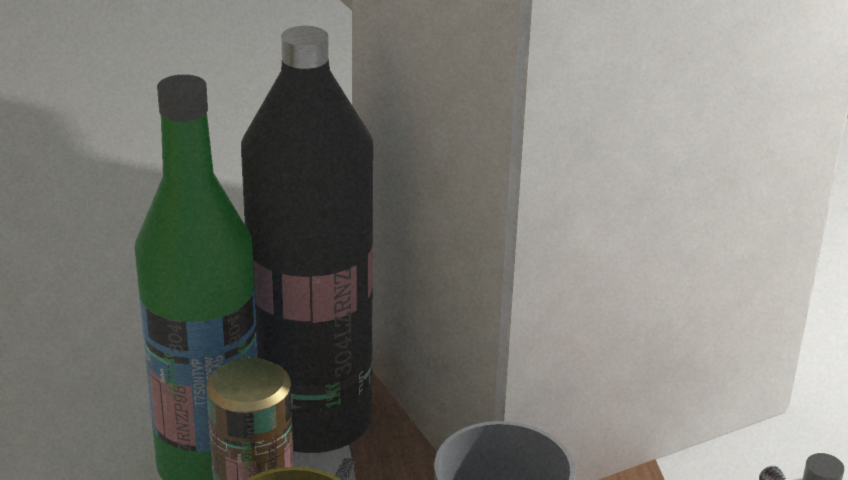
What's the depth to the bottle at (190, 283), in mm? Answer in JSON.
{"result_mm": 945}
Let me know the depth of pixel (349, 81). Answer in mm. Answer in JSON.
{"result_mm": 1582}
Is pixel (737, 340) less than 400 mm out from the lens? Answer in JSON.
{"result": false}
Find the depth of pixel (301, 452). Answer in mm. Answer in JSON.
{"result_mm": 1081}
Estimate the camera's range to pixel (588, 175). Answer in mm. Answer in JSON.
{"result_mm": 909}
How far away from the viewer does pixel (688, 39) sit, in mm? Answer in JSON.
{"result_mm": 892}
